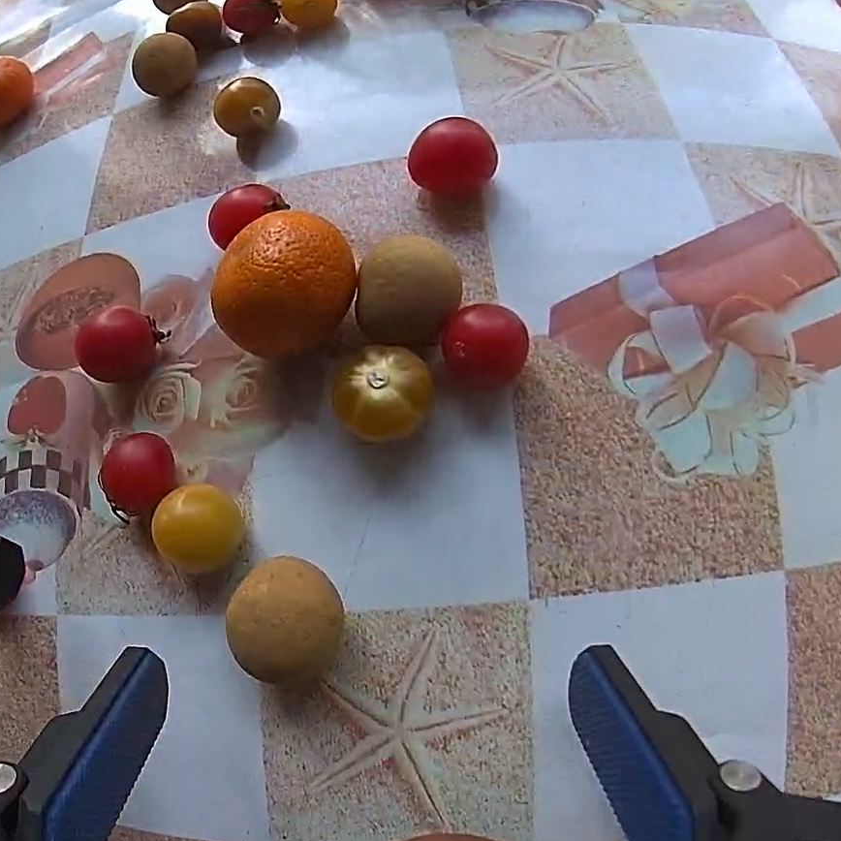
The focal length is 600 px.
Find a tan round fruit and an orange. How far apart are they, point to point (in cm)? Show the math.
Tan round fruit: pixel (286, 607), depth: about 12.0 cm
Orange: pixel (286, 275), depth: about 12.1 cm
Difference across the image: about 7.0 cm
Depth difference = 12.1 - 12.0 = 0.1 cm
Distance = sqrt(difference across the image^2 + depth difference^2) = sqrt(7.0^2 + 0.1^2) = 7.0 cm
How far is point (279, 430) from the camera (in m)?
0.150
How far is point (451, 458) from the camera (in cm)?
14.0
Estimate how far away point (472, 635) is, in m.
0.133
